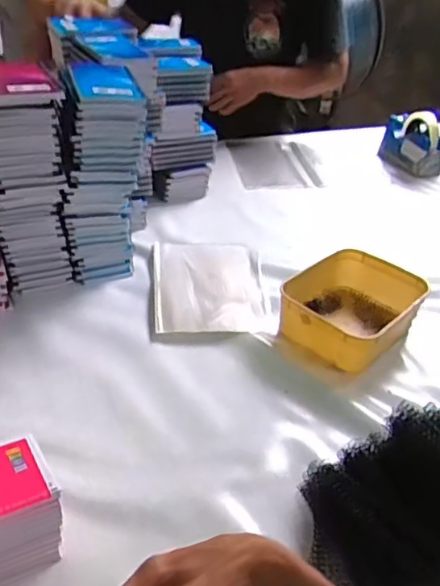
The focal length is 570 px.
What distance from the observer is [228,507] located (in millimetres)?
575

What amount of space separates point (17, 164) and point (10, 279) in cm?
18.5

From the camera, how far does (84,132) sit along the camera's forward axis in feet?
2.584

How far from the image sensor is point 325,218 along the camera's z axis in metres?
1.242

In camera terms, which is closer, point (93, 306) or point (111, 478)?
point (111, 478)

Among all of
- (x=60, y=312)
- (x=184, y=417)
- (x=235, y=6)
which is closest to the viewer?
(x=184, y=417)

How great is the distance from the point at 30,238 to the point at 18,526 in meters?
0.484

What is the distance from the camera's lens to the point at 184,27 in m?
1.571

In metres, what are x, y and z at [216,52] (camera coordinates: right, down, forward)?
(-0.010, -0.588, 1.539)

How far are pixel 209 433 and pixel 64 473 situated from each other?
175 millimetres

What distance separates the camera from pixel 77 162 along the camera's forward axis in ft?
2.655

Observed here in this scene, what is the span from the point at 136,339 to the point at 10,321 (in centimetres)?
18.8

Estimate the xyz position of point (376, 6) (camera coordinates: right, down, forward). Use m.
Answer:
(0.518, -0.931, 2.070)

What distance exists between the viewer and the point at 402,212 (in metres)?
1.220

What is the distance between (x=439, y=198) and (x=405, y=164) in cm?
25.7

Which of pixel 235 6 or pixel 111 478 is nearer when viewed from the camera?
pixel 111 478

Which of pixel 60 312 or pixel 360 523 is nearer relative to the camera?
pixel 360 523

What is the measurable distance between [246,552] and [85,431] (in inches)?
12.52

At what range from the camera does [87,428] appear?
0.655 meters

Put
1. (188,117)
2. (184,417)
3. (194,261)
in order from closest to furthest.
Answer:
(184,417) → (194,261) → (188,117)

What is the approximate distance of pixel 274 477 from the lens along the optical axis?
24.08 inches

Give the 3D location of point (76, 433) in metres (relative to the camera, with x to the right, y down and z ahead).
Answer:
(-0.166, 0.163, 0.646)

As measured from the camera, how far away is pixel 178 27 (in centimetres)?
158.4
